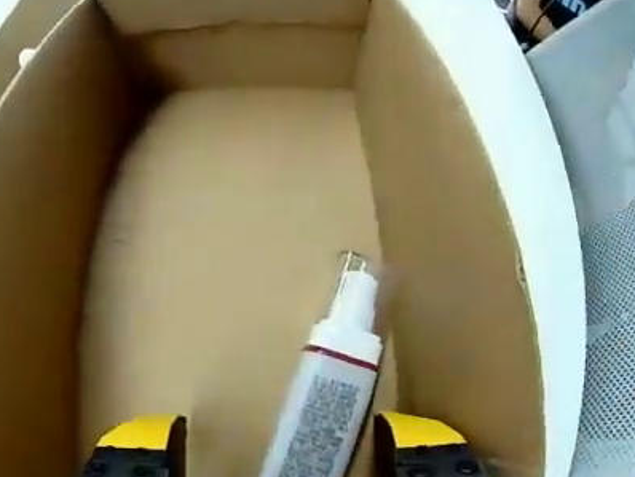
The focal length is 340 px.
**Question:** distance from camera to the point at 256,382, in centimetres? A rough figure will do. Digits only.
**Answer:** 13

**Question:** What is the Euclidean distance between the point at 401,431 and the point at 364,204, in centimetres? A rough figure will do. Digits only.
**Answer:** 11

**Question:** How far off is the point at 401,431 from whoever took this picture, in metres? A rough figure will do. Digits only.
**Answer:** 0.09

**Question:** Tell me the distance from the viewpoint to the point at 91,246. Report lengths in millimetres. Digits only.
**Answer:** 143

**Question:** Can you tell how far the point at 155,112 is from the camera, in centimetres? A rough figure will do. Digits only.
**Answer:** 18

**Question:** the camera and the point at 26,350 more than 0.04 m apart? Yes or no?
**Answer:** Yes.

